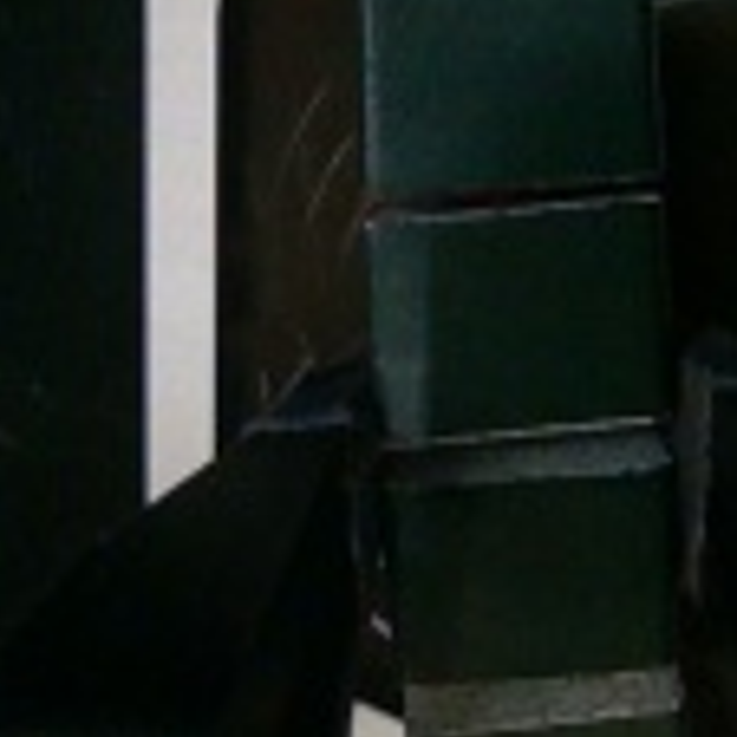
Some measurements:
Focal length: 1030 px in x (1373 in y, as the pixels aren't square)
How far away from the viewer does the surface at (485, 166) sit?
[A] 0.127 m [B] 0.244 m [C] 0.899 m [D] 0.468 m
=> [A] 0.127 m
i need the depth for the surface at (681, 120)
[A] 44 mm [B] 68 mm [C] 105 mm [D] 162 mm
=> [D] 162 mm
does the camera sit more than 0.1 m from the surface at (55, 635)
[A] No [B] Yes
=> [A] No
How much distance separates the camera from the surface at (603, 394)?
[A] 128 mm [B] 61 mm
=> [A] 128 mm
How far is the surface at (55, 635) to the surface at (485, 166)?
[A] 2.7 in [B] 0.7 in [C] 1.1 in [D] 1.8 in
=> [A] 2.7 in
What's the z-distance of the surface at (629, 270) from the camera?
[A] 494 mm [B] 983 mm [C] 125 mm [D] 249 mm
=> [C] 125 mm
